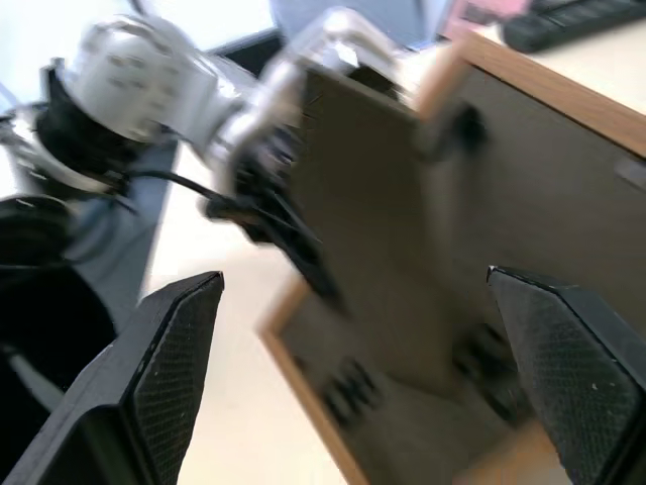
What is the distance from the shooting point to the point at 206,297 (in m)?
0.087

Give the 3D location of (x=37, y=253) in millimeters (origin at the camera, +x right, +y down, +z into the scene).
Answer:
(-209, 8, 295)

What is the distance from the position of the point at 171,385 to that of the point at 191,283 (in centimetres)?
2.3

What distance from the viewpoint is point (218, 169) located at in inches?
8.43

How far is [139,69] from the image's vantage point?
0.226m

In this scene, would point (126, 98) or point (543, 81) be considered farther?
point (126, 98)

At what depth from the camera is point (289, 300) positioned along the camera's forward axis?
0.804 ft

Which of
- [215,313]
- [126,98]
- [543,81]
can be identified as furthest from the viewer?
[126,98]

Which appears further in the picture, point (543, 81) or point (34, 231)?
point (34, 231)

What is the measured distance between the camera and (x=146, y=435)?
0.202 ft

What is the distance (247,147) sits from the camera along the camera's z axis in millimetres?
210

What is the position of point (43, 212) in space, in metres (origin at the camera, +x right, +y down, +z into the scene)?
(-0.192, -0.021, 0.277)

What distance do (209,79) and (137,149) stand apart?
3.09 inches

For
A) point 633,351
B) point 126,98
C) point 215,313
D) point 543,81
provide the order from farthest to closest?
point 126,98, point 543,81, point 215,313, point 633,351

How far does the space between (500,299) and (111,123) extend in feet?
0.790

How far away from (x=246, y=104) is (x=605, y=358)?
0.209 m

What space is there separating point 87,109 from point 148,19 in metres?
0.064

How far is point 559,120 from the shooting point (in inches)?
6.24

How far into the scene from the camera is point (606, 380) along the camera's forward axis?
0.062 m

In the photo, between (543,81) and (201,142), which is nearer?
(543,81)

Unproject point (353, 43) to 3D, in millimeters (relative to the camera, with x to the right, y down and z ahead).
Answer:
(17, -91, 182)

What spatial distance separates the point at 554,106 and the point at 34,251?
1.109ft

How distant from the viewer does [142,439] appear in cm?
6.1
